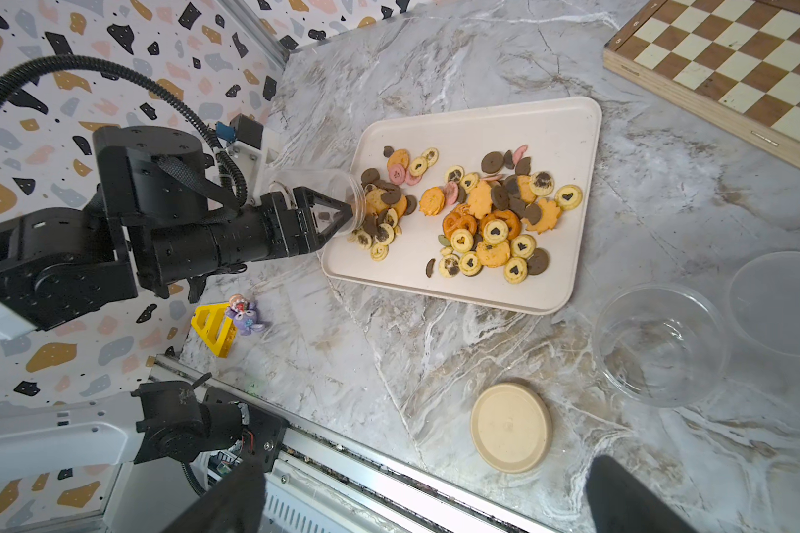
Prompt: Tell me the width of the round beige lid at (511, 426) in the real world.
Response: 84 mm.

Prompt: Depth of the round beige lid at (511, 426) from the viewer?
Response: 341 mm.

